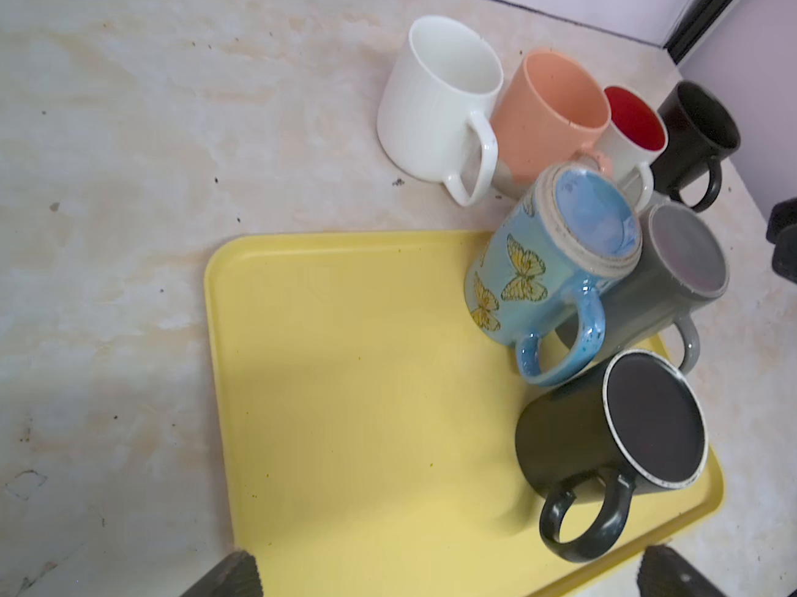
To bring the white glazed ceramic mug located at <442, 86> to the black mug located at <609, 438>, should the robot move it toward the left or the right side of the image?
right
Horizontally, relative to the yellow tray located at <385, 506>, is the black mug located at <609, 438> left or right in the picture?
right
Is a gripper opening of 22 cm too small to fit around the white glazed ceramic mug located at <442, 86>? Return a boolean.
false
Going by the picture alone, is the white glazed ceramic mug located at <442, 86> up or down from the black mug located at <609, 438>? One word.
up
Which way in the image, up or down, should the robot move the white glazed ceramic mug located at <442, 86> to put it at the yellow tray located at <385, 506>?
down
